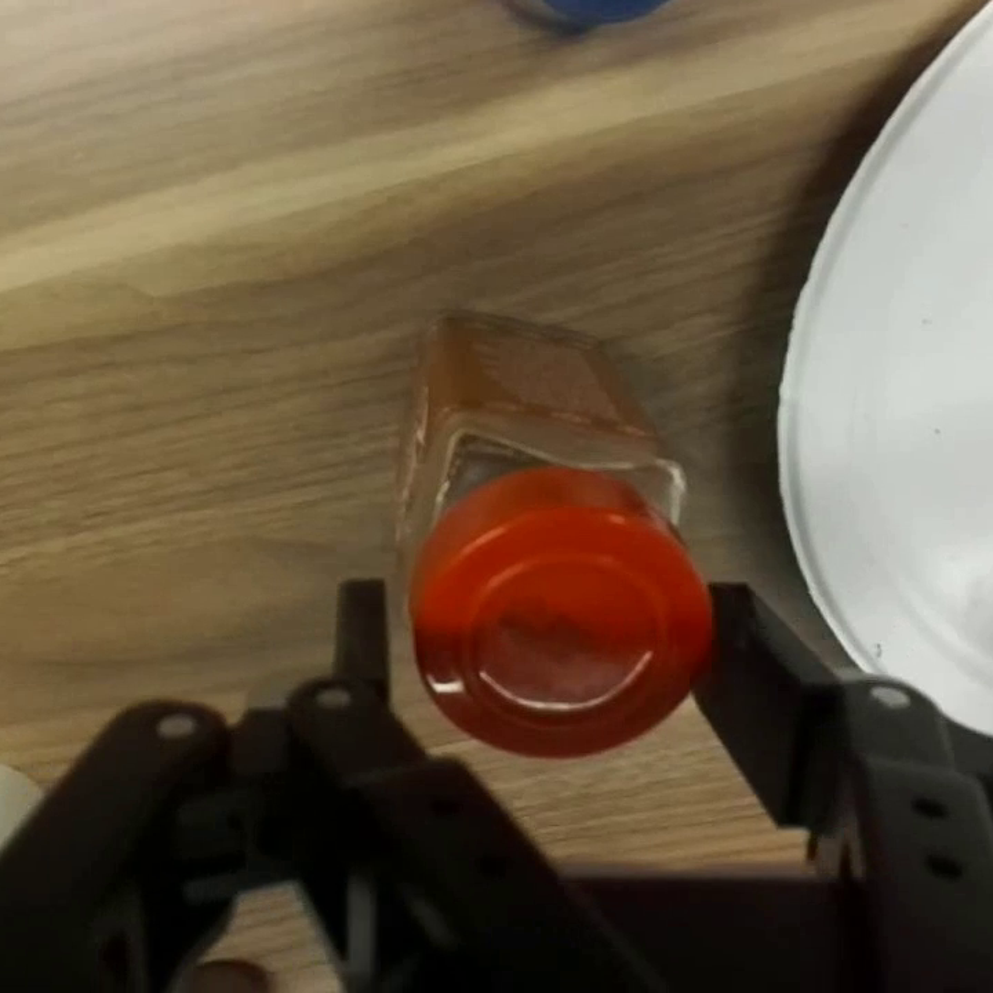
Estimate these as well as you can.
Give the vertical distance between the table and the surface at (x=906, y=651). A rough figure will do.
Its height is 2 centimeters.

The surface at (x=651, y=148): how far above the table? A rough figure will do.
It's 0 centimeters up.

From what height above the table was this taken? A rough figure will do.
It's 23 centimeters up.

